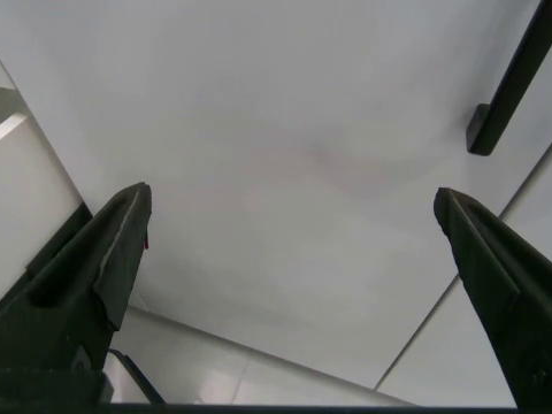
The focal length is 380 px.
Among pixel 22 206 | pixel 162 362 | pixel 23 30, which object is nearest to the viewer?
pixel 23 30

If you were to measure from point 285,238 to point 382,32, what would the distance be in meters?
0.213

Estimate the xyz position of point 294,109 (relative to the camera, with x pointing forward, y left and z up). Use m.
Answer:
(0.253, -0.013, 0.065)

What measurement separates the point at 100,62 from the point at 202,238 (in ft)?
0.686

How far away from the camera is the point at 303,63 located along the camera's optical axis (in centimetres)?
22.8

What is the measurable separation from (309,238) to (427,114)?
0.539 ft

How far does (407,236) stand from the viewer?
312mm

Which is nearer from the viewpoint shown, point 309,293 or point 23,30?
point 23,30

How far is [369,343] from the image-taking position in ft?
1.568

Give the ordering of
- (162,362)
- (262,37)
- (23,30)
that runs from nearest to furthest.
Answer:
(262,37), (23,30), (162,362)

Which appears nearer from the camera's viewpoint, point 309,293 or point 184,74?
point 184,74

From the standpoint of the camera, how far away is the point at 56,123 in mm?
348

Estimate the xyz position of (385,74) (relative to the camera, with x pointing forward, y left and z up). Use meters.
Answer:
(0.218, -0.063, 0.077)

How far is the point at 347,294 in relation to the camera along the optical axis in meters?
0.408

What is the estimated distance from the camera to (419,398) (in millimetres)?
560

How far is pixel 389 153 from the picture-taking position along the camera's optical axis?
0.258 m

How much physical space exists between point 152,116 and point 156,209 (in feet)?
0.436

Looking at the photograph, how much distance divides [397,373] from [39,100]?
532mm

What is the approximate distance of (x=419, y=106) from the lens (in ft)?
0.742

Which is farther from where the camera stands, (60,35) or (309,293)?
(309,293)

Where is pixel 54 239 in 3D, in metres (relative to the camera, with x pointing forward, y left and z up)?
(0.444, 0.265, -0.039)

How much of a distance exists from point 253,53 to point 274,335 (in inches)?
17.21

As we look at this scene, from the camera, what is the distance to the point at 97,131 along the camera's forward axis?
337 mm
